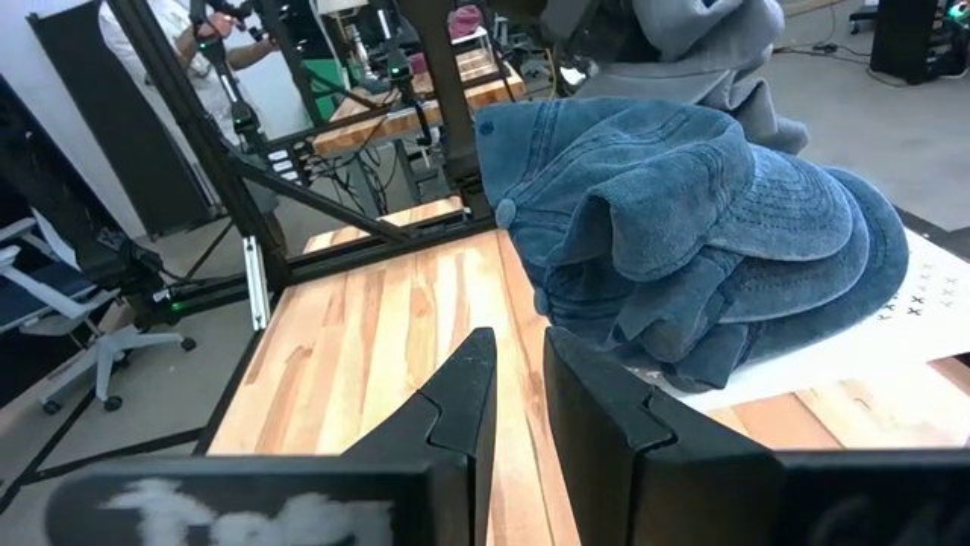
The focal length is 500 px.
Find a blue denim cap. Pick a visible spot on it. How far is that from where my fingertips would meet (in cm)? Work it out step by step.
Where the fingertips would meet: at (530, 351), depth ≈ 10.9 cm
Blue denim cap: at (684, 228), depth ≈ 20.3 cm
Ahead = object depth - fingertip depth = 20.3 - 10.9 = 9.4 cm
Right of the fingertips ≈ 7.3 cm
Down from the fingertips ≈ -3.4 cm
Straight-line distance = √(ahead² + right² + down²) = √(9.4² + 7.3² + (-3.4)²) = 12.4 cm
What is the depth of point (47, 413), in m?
2.33
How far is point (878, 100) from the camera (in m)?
2.66
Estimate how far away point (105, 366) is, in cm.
235.4
